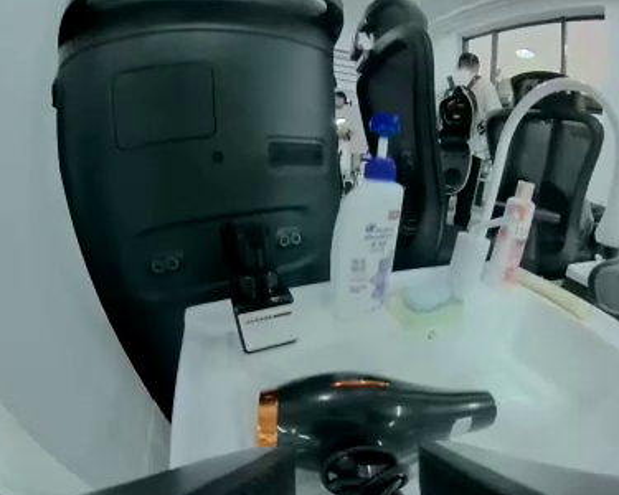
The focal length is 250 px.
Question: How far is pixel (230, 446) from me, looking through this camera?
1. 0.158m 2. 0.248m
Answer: 1

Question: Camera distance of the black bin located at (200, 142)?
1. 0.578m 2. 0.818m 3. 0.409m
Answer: 3

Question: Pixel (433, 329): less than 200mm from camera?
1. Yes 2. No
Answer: 2

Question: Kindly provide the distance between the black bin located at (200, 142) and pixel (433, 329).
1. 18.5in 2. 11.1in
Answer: 1

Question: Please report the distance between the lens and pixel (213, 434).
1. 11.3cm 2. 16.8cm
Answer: 2

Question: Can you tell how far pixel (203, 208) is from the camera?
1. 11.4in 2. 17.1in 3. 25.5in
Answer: 2

